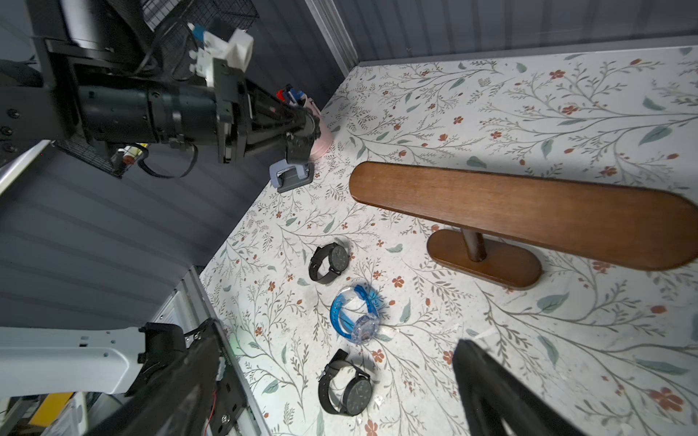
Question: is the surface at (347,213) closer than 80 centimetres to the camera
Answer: Yes

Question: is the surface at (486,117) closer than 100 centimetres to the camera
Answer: Yes

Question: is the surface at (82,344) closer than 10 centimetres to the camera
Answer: No

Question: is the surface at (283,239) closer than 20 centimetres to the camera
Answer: No

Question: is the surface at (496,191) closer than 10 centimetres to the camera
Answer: No

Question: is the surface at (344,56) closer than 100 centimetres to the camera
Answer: Yes

